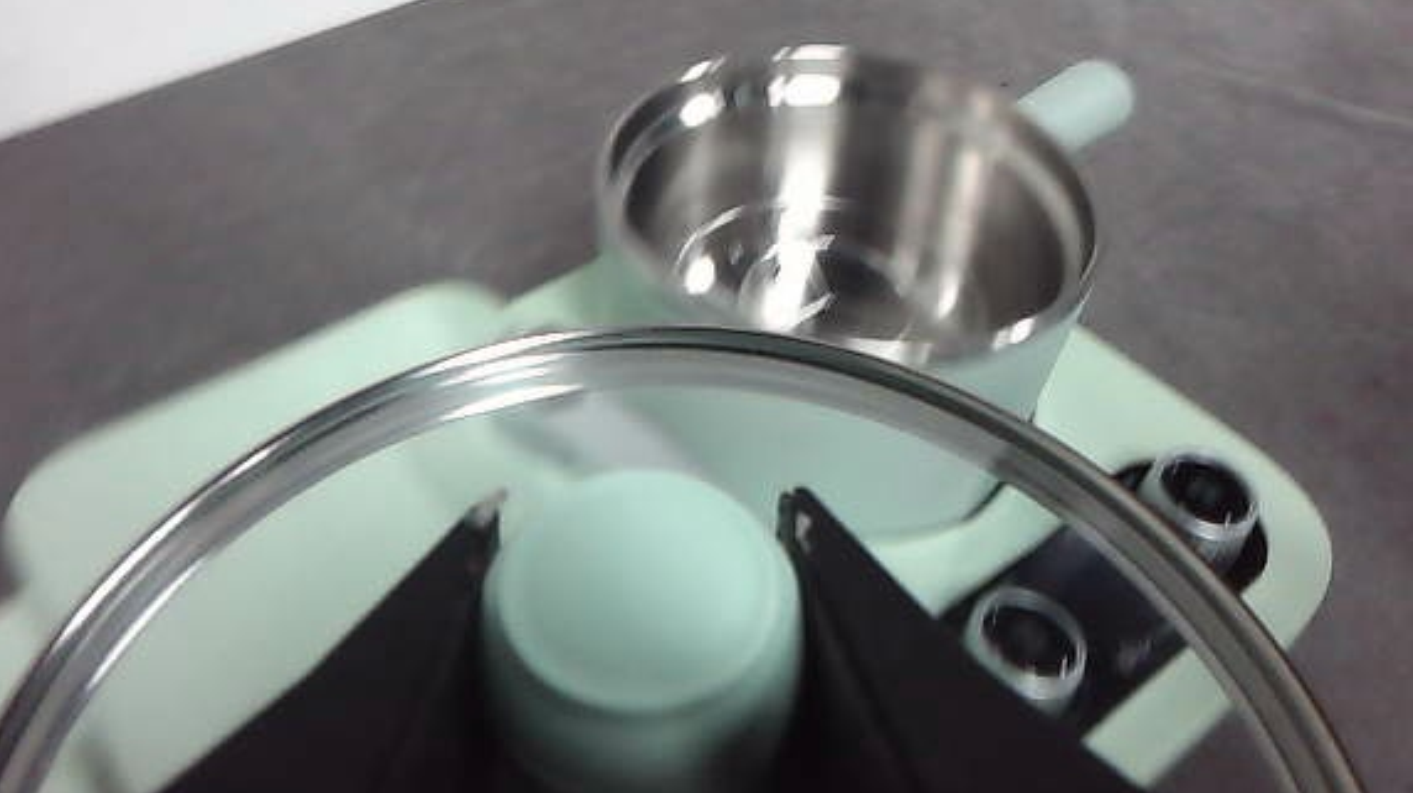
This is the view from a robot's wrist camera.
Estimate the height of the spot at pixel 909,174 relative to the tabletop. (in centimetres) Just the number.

10.6

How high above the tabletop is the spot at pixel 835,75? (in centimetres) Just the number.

13.5

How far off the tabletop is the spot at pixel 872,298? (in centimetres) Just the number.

7.1

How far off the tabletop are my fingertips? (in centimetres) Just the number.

25.8

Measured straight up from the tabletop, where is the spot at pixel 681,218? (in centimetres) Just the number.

10.1

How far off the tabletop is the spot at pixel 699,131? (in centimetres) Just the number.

12.6

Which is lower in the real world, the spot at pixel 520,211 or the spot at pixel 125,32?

spot at pixel 520,211

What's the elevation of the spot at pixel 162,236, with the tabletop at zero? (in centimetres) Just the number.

0.0

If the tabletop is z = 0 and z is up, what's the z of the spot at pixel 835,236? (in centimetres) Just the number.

8.0

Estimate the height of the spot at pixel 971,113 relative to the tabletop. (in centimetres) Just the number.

13.3

